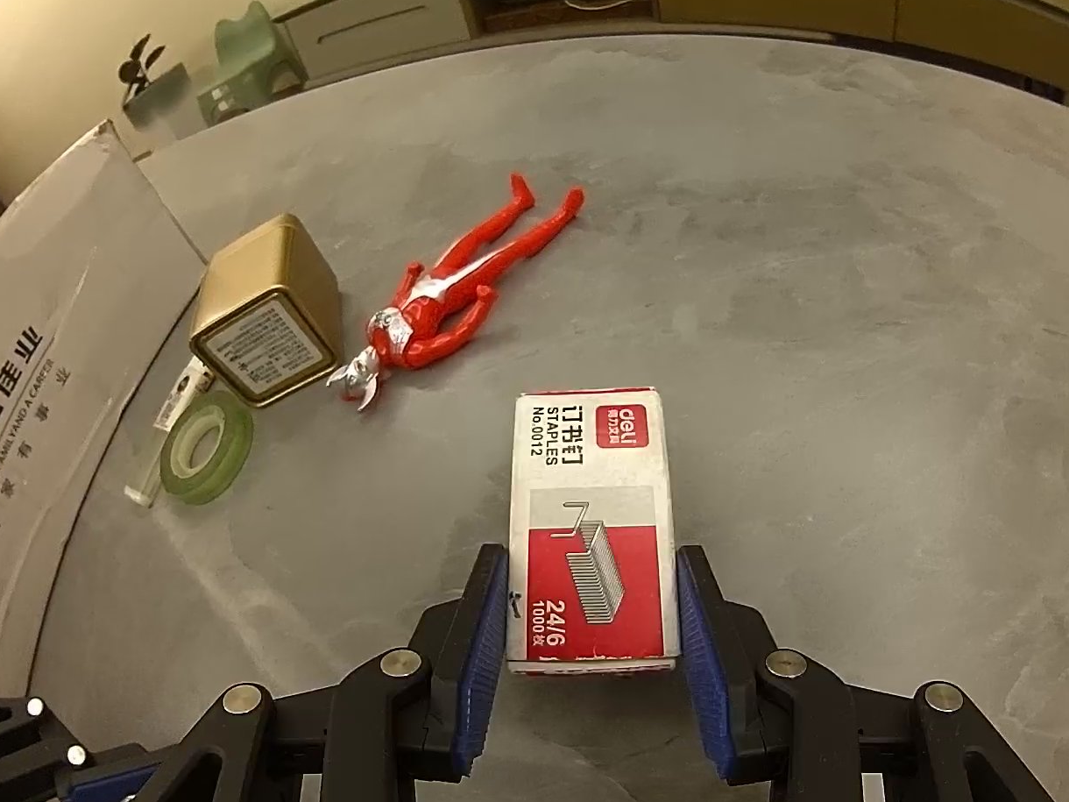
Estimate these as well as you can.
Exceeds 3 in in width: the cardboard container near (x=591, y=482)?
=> no
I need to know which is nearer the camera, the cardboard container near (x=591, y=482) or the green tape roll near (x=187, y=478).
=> the cardboard container
